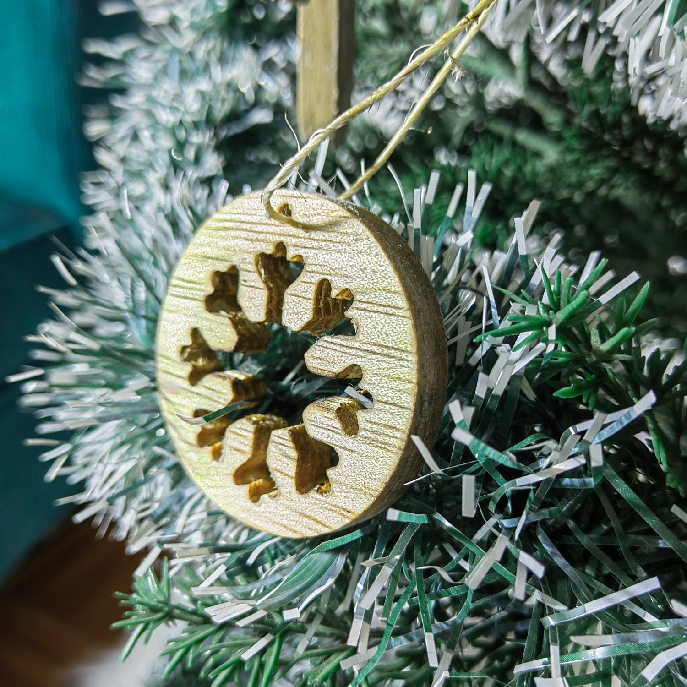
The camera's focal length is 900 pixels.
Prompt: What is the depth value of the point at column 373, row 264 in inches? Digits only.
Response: 6

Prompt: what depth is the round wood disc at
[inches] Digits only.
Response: 7

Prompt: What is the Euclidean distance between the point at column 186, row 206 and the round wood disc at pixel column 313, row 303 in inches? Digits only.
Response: 2

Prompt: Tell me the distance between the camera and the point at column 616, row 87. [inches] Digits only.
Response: 7

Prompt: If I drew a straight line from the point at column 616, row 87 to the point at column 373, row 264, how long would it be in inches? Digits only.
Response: 3

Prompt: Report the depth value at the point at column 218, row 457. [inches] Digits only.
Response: 7

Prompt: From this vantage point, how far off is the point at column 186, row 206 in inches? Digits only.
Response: 8

